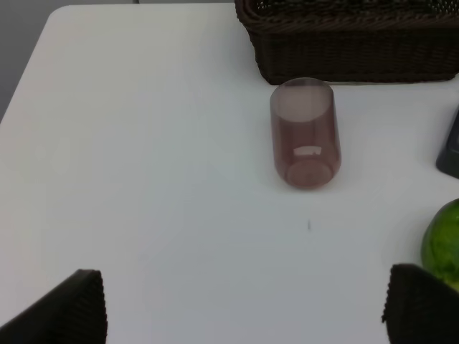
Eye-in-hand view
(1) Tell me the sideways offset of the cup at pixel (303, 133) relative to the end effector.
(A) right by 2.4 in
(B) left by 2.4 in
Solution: A
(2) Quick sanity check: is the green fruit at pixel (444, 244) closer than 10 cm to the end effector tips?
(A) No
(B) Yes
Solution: A
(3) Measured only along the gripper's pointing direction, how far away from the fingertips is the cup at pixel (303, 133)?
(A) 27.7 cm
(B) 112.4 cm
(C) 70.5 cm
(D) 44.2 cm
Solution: A
